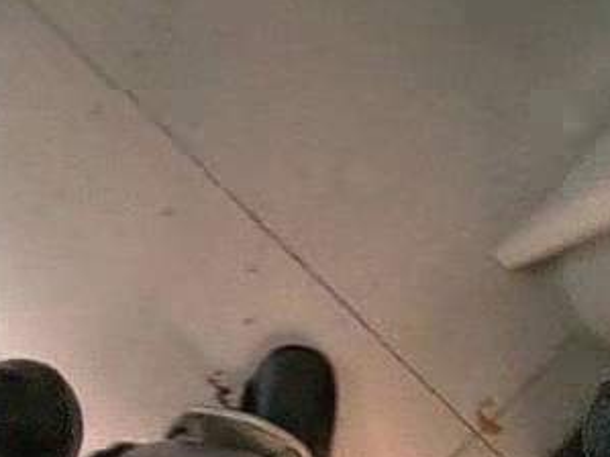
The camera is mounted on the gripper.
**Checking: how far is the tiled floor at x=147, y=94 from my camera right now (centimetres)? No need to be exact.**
67 centimetres

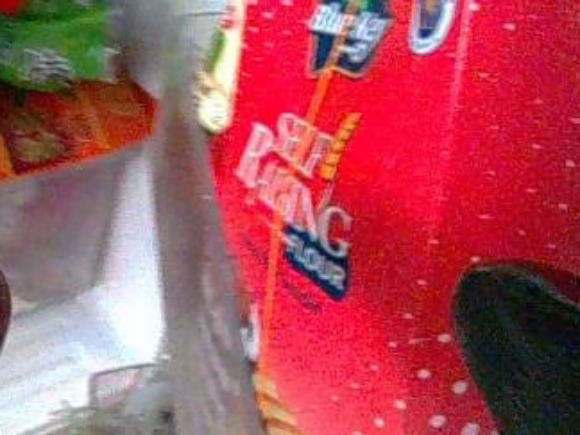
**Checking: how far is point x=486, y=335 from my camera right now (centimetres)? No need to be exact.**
10 centimetres

